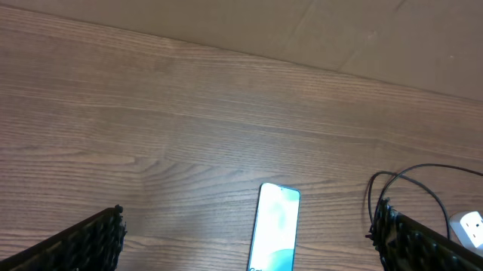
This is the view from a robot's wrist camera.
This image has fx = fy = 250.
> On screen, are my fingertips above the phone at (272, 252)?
yes
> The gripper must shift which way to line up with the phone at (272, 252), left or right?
right
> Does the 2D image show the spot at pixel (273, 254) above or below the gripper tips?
below
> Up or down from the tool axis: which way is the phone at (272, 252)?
down
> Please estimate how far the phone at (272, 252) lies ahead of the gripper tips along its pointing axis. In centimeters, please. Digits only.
20.9
